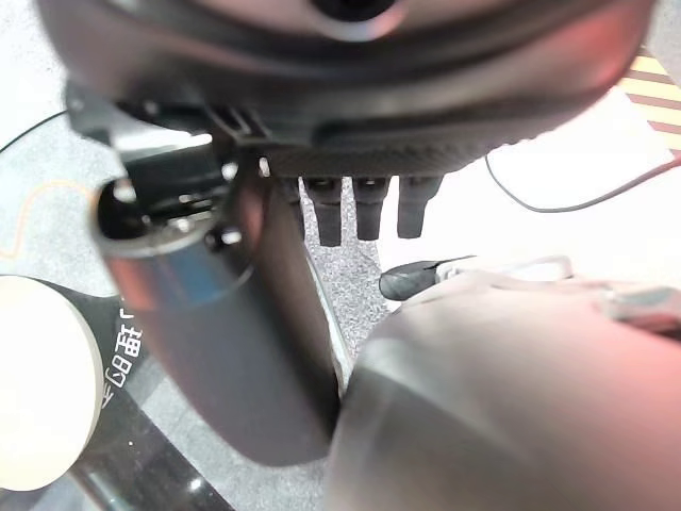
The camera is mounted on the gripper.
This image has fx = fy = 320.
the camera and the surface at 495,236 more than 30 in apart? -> no
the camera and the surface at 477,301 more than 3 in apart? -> yes
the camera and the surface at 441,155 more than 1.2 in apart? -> yes
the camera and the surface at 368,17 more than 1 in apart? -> yes
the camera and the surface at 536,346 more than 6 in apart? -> no
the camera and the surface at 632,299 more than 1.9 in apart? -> yes
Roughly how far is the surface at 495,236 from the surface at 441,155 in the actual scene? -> approximately 22.0 in
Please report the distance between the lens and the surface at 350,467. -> approximately 3.3 in
